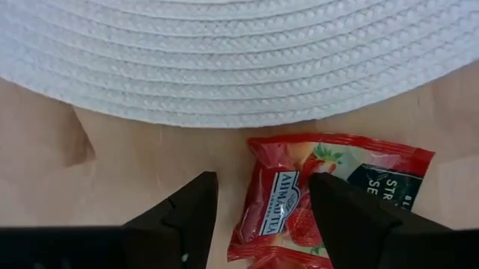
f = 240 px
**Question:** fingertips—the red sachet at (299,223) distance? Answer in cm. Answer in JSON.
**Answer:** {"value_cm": 2.4}

